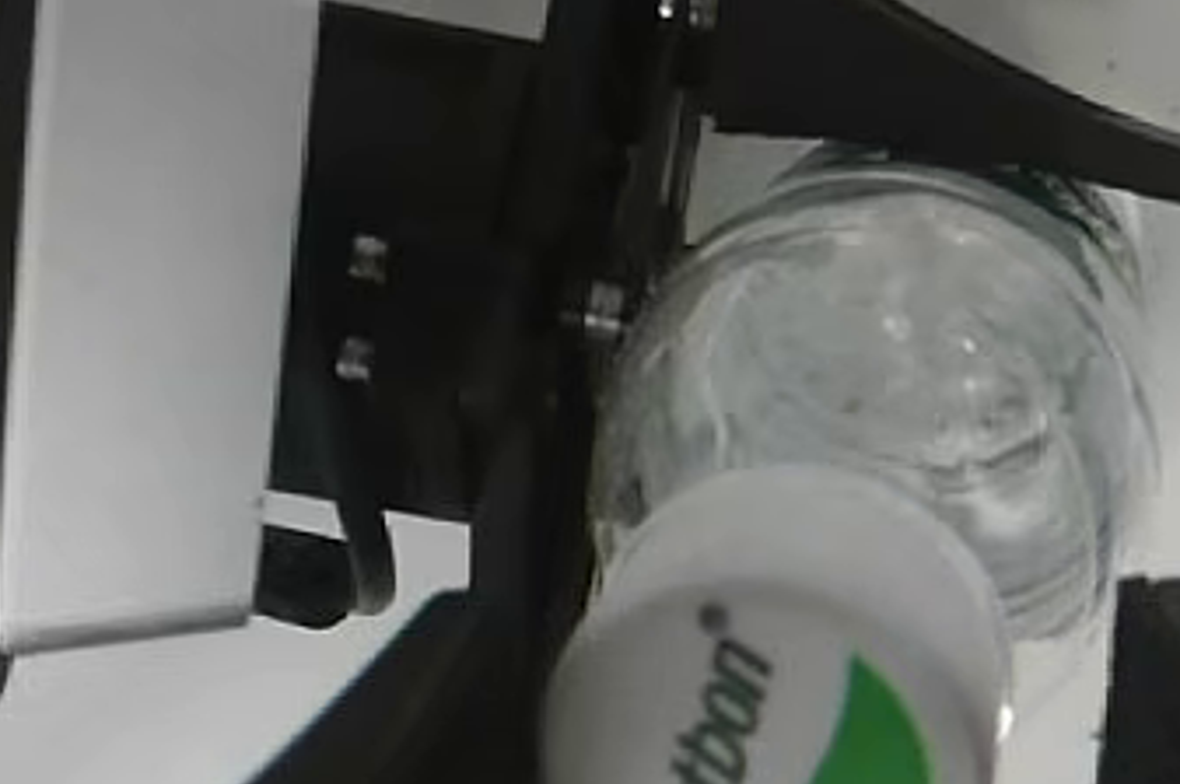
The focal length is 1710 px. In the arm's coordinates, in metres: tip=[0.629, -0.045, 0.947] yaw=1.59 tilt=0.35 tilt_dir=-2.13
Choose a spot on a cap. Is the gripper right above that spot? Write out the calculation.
Cap: pixel (772, 768)
Where the gripper would land: (814, 709)
Offset right in the image ~ 0.003 m
Offset up in the image ~ 0.005 m (as if seen from straight overhead; perspective puts the point's pixel below the landing spot)
Image right, in the arm's axes = (cos(yaw), sin(yaw)) = (cos(1.59), sin(1.59)) = (-0.019, 1.000)
Image up, in the arm's axes = (-sin(yaw), cos(yaw)) = (-1.000, -0.019)
Move = offset right * image right + offset up * image up = 0.003 * (-0.019, 1.000) + 0.005 * (-1.000, -0.019) = (-0.005, 0.003) m
Goal = tip + move = (0.629, -0.045) + (-0.005, 0.003) = (0.624, -0.042) m
Distance to move = sqrt((-0.005)**2 + 0.003**2) = 0.006 m
Lined up (within 0.02 m)? 0.006 < 0.02, so yes
